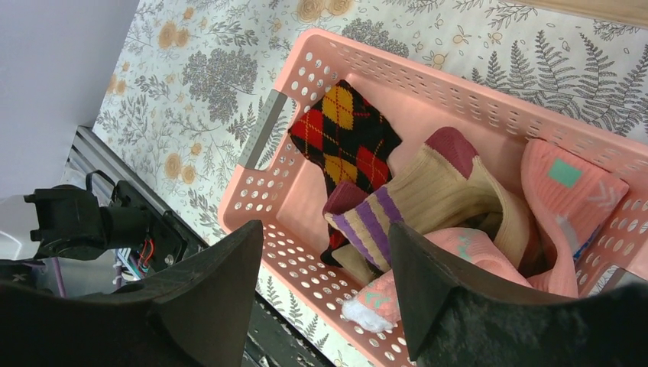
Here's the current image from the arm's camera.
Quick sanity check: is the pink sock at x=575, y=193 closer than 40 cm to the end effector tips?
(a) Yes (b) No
a
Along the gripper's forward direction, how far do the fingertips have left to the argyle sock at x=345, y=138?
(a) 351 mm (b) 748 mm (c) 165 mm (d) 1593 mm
c
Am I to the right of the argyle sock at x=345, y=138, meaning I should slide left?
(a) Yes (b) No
b
